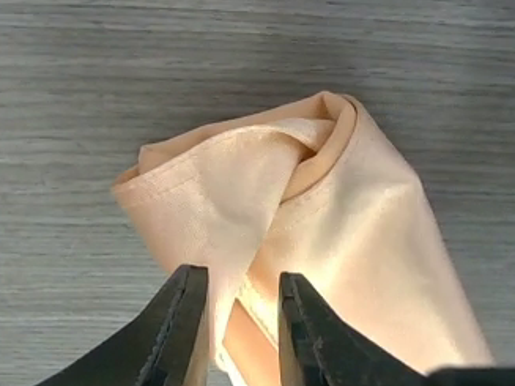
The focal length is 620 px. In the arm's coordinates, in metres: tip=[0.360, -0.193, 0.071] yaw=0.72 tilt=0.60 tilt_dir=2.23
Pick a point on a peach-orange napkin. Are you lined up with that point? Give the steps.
Peach-orange napkin: pixel (301, 188)
Going straight down, the gripper lands at: (238, 258)
Offset right in the image ≈ 0.017 m
Offset up in the image ≈ 0.018 m
Image right, in the arm's axes = (cos(yaw), sin(yaw)) = (cos(0.72), sin(0.72)) = (0.752, 0.659)
Image up, in the arm's axes = (-sin(yaw), cos(yaw)) = (-0.659, 0.752)
Move = offset right × image right + offset up × image up = 0.017 × (0.752, 0.659) + 0.018 × (-0.659, 0.752) = (0.001, 0.025) m
Target = tip + move = (0.360, -0.193) + (0.001, 0.025) = (0.361, -0.168) m
Length of the move = √(0.001² + 0.025²) = 0.025 m
Lined up (within 0.02 m)? 0.025 ≥ 0.02, so no
